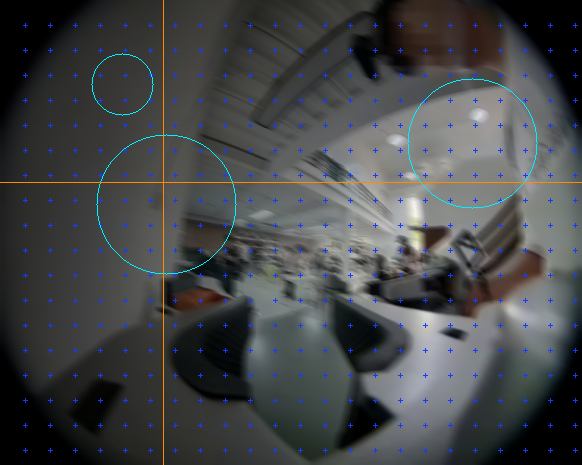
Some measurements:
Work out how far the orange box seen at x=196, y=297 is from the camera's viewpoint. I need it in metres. 0.65
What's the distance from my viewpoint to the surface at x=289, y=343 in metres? 1.45
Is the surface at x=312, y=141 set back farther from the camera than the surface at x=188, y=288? yes
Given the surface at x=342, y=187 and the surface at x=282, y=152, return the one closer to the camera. surface at x=282, y=152
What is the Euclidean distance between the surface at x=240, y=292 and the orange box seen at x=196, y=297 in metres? 3.43
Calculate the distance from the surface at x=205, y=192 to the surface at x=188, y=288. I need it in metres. 3.55
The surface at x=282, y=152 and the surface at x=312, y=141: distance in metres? 0.55
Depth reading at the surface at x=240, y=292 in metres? 3.66
